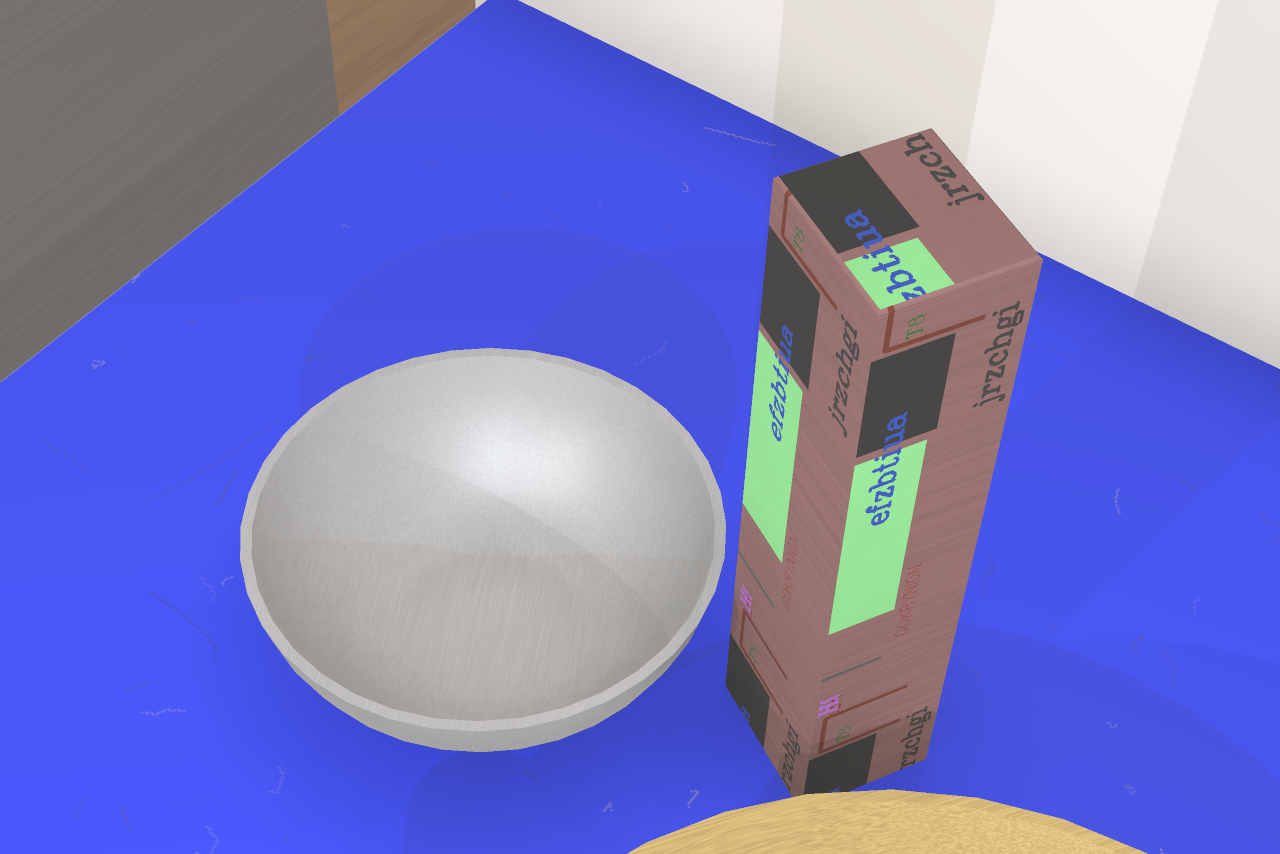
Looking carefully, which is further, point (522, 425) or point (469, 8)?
point (469, 8)

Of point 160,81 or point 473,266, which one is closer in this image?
point 473,266

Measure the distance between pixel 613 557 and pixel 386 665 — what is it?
0.072 m

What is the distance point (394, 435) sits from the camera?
0.604 meters

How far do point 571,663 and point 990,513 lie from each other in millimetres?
137

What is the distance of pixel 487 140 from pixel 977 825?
1.069 ft

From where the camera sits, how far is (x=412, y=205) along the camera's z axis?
71.0 cm

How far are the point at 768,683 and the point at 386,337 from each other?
19.2 cm

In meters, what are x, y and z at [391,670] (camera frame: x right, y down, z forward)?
(-0.069, 0.067, 0.580)

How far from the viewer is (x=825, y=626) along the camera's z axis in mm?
497

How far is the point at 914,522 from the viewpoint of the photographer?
478 millimetres

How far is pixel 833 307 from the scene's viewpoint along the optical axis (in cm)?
43.3

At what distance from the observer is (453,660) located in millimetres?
584

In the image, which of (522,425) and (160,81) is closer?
(522,425)

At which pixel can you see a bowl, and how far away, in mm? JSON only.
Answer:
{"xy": [483, 547], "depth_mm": 610}

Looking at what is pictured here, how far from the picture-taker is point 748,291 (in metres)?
0.686

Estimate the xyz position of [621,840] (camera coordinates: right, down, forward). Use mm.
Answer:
(-5, 109, 552)

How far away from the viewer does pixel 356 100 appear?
191.8 cm
